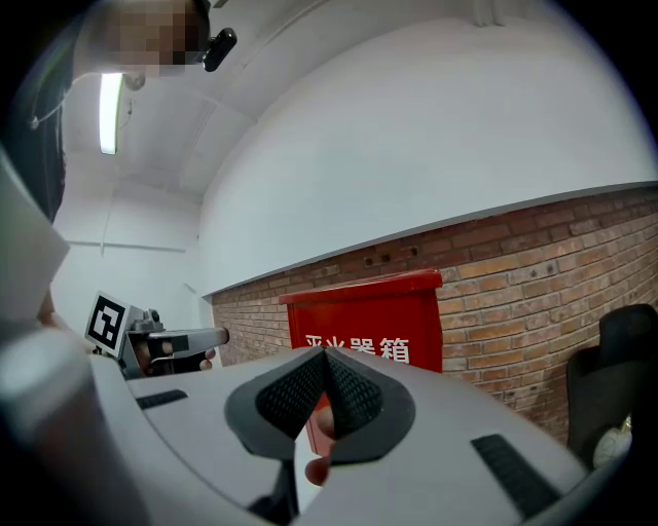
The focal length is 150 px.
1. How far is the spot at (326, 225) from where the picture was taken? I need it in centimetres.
64.3
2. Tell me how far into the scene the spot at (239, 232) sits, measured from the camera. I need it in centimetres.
111.0
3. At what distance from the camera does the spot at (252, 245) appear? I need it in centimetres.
97.7
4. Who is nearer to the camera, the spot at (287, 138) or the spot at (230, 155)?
spot at (287, 138)
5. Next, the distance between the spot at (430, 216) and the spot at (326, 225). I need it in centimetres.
39.4
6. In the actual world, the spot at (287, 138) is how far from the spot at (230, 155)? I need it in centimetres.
122.9
